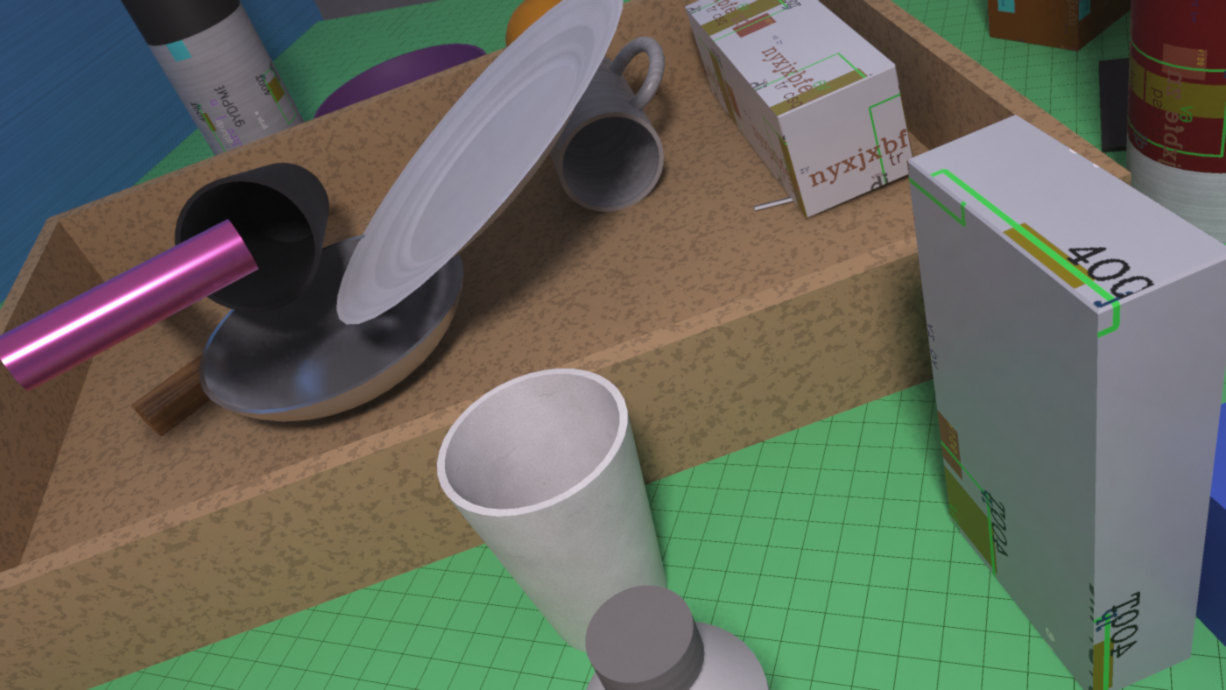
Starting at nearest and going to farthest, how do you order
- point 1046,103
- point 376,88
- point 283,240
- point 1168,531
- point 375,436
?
1. point 1168,531
2. point 375,436
3. point 1046,103
4. point 283,240
5. point 376,88

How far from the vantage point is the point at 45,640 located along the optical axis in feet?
1.50

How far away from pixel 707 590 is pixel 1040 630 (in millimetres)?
129

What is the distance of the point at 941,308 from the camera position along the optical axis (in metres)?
0.33

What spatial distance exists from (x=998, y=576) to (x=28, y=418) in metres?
0.56

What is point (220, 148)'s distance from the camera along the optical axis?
31.40 inches

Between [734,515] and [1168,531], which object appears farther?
[734,515]

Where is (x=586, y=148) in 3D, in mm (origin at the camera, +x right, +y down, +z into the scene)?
(-20, -144, 739)

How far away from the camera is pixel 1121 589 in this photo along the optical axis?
1.007 feet

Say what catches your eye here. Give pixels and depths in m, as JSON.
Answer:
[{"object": "box", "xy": [1074, 390], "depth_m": 0.264}, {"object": "plate", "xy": [478, 156], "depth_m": 0.616}]

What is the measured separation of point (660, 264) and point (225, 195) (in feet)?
0.90

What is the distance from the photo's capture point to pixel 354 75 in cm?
102.0

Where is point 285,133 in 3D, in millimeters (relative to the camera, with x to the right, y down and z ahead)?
(-242, -156, 745)

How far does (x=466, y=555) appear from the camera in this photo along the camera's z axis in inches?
18.75

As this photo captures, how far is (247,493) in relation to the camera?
437 mm

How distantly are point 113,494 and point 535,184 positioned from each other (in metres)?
0.34

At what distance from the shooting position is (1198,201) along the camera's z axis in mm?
481

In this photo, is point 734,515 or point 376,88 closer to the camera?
point 734,515
